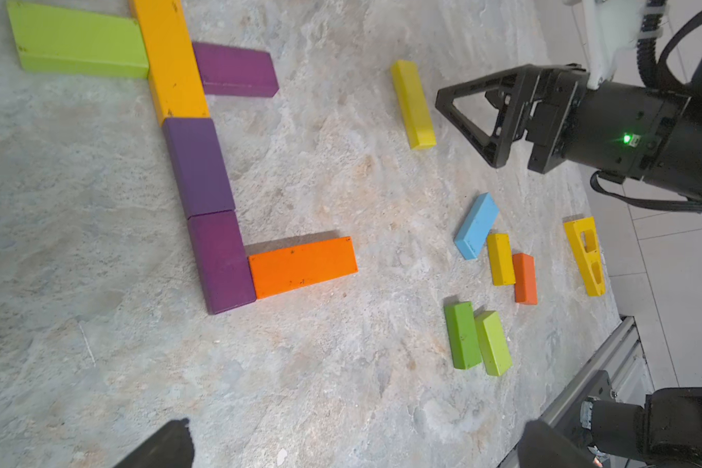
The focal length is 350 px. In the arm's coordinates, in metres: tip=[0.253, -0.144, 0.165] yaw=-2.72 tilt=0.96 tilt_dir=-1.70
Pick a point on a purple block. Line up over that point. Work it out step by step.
Purple block: pixel (236, 71)
Going straight down, the gripper lands at: (210, 387)
Error right in the picture ≈ -0.012 m, after correcting for the viewing angle (in raw pixels, the point is right of the landing spot)
Error up in the picture ≈ 0.197 m
Picture right, in the arm's axes = (cos(yaw), sin(yaw)) = (cos(-2.72), sin(-2.72)) = (-0.912, -0.409)
Picture up, in the arm's axes = (-sin(yaw), cos(yaw)) = (0.409, -0.912)
Move = error right × picture right + error up × picture up = -0.012 × (-0.912, -0.409) + 0.197 × (0.409, -0.912) = (0.092, -0.175) m
New position = tip + move = (0.253, -0.144) + (0.092, -0.175) = (0.345, -0.319) m
Distance to move = √(0.092² + (-0.175)²) = 0.198 m
Lined up to begin with (within 0.02 m)? 0.198 ≥ 0.02, so no
